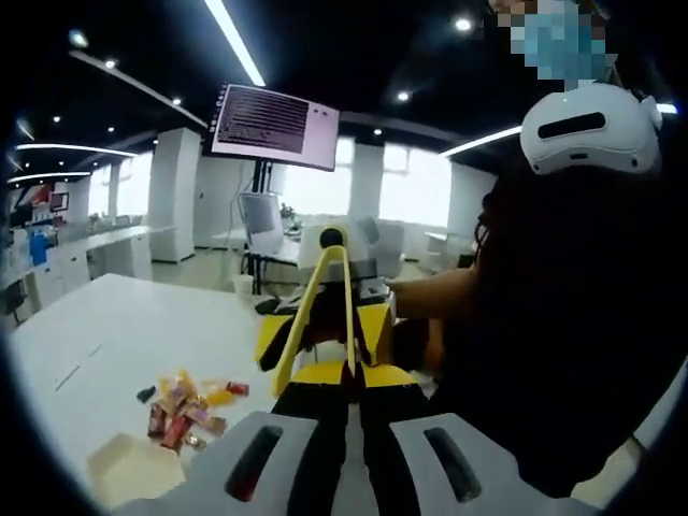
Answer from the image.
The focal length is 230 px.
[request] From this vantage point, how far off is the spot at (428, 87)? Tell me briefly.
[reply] The camera is separated from the spot at (428, 87) by 8.1 ft.
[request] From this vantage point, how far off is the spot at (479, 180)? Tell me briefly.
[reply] The camera is separated from the spot at (479, 180) by 14.8 ft.
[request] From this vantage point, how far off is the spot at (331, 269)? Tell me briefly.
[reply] The camera is separated from the spot at (331, 269) by 0.7 ft.
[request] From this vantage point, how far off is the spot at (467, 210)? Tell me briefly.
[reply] The camera is separated from the spot at (467, 210) by 15.1 ft.
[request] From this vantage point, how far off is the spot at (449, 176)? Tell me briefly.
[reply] The camera is separated from the spot at (449, 176) by 14.6 ft.
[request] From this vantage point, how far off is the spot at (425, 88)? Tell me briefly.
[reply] The camera is separated from the spot at (425, 88) by 8.3 ft.
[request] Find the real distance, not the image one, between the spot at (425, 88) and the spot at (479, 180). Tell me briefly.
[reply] From the spot at (425, 88) to the spot at (479, 180) it is 9.3 ft.
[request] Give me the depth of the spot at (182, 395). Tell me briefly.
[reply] Measured from the camera, the spot at (182, 395) is 0.9 ft away.
